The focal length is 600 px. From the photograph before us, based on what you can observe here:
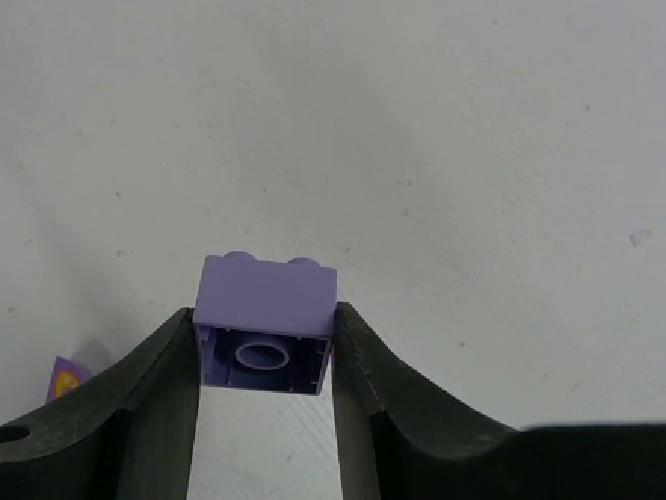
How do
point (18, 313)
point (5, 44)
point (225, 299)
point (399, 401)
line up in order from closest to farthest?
point (399, 401)
point (225, 299)
point (18, 313)
point (5, 44)

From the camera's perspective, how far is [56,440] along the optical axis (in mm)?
69

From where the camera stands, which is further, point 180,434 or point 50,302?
point 50,302

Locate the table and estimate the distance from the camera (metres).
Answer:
(271,481), 0.317 metres

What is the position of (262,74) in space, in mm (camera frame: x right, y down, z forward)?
(-45, -109, 368)

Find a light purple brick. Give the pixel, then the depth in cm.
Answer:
[266,292], 14.1 cm

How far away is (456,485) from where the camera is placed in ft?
0.16

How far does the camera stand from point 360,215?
1.188 feet

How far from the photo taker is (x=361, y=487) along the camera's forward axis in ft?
0.30

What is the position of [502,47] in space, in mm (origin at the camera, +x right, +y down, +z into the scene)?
(115, -138, 413)

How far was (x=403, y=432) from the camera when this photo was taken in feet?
0.24

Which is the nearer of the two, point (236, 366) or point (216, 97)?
point (236, 366)

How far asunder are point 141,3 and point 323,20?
11.6 centimetres

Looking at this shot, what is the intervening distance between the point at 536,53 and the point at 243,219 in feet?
0.78

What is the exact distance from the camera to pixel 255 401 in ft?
1.06

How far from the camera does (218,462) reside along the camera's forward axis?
0.31 meters

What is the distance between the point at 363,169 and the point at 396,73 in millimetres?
72

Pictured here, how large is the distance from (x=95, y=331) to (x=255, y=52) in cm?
19.5

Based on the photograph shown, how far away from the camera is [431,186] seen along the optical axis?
0.38 m
